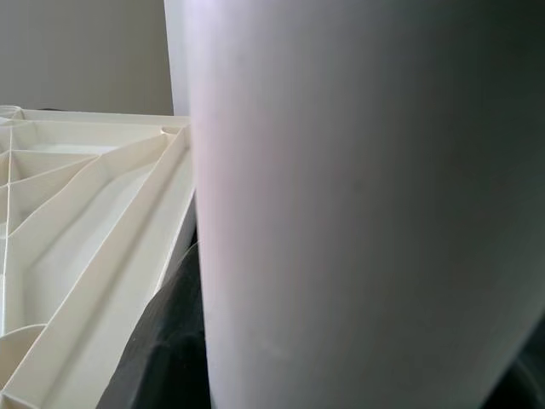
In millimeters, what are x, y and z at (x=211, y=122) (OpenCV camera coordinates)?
(-9, -12, 53)

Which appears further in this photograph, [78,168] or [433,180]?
[78,168]

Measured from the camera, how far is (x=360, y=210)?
47mm

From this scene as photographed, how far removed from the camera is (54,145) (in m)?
0.48

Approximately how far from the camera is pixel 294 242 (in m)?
0.05

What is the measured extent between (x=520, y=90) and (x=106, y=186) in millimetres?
387

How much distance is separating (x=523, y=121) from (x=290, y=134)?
0.094 feet

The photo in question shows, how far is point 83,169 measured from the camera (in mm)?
379

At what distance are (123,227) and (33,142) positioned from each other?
292 mm

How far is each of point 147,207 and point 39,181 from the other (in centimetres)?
11.8

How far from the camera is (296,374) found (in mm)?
58

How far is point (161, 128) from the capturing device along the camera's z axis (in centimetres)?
51.3

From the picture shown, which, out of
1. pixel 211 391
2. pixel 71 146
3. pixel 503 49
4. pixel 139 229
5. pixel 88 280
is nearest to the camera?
pixel 503 49

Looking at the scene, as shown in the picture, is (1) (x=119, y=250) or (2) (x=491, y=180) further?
(1) (x=119, y=250)

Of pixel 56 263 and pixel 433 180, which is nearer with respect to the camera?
pixel 433 180

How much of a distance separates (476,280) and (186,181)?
1.216 ft

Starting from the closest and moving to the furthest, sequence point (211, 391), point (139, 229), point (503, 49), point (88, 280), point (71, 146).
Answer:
point (503, 49) → point (211, 391) → point (88, 280) → point (139, 229) → point (71, 146)

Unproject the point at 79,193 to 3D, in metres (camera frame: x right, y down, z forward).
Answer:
(-0.188, -0.006, 0.337)

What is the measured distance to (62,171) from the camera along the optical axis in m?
0.37

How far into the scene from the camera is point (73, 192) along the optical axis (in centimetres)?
33.4

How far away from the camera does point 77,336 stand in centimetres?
20.0

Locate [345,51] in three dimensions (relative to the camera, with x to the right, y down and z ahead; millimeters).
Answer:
(9, -18, 42)
